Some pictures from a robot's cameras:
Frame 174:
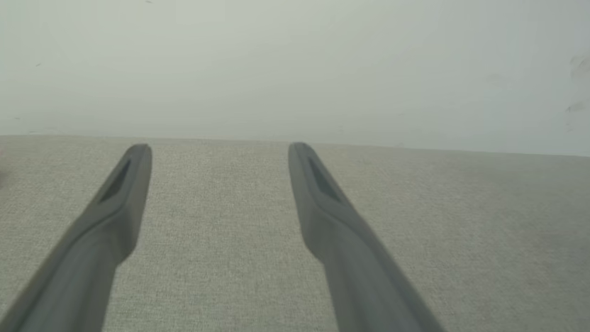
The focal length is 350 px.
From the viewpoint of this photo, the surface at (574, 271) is 13.6 inches away.
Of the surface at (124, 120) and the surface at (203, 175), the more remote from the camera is the surface at (124, 120).
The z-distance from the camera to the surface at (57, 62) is 21.5 inches.
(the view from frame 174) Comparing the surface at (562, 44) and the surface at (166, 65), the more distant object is the surface at (562, 44).
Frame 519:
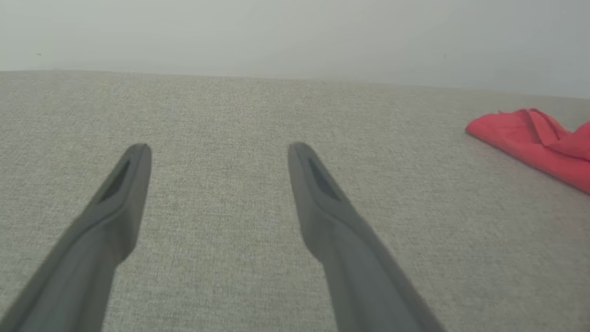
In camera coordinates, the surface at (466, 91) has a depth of 16.1 inches.
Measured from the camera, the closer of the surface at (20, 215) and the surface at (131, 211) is the surface at (131, 211).
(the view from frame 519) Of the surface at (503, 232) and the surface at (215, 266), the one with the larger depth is the surface at (503, 232).
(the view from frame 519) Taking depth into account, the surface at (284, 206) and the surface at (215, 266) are 2.3 inches apart.
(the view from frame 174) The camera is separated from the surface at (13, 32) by 19.8 inches.
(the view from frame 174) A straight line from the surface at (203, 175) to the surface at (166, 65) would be 12.2 inches long.
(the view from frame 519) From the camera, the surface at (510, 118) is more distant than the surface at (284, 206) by 3.7 inches.
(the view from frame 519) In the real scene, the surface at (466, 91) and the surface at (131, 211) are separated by 16.2 inches, point to point.
